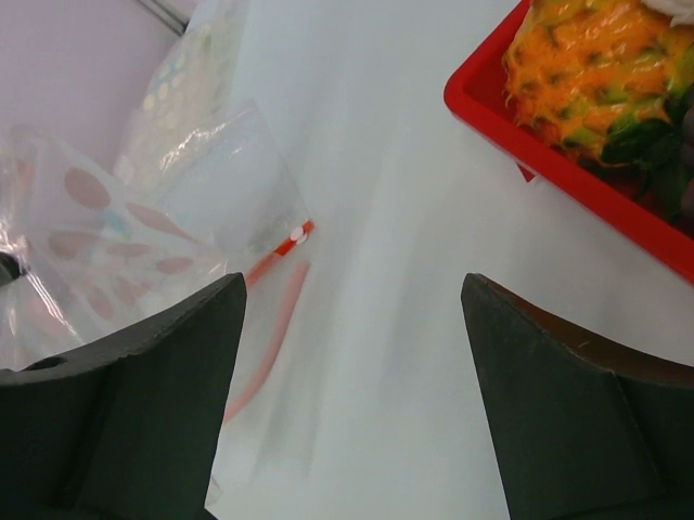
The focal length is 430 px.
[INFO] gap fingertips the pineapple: 15.5 centimetres
